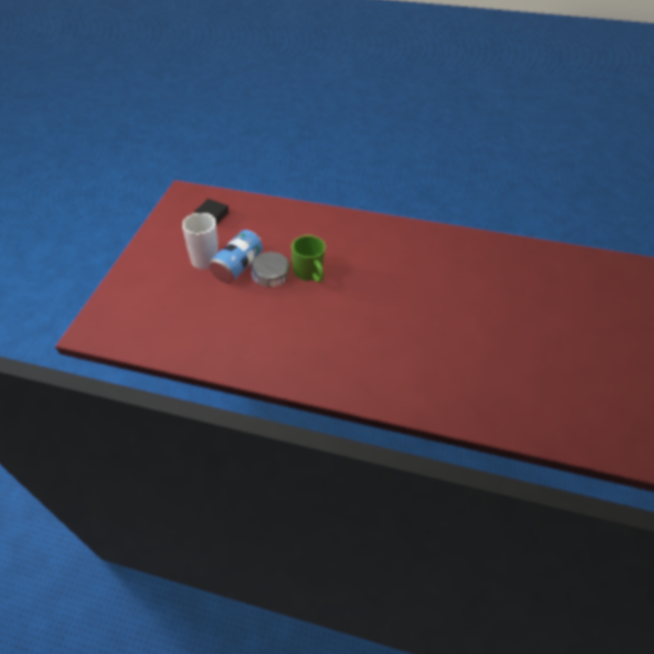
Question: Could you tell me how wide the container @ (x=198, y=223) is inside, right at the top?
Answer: 6.7cm

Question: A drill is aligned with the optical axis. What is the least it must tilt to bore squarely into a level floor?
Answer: 40 degrees

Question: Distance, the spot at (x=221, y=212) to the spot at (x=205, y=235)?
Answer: 19.4cm

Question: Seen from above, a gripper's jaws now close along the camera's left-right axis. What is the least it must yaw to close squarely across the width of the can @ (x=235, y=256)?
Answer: 24 degrees

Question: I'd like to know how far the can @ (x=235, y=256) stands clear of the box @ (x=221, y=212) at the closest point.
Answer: 10.3cm

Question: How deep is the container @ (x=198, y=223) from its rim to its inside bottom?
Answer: 10.4cm

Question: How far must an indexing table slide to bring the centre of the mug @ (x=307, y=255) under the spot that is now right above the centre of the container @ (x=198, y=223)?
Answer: 24.1cm

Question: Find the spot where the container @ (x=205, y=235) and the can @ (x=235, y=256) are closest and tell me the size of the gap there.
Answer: 1.2cm

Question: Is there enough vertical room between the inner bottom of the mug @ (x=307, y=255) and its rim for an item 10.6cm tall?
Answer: No

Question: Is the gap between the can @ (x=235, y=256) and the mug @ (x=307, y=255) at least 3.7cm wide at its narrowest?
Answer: Yes

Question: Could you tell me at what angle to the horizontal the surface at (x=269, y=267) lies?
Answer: 1 degree

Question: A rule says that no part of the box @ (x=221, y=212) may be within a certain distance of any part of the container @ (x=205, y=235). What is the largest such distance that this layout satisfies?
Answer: 8.6cm

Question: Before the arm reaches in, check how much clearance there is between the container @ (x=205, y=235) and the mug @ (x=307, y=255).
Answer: 17.0cm

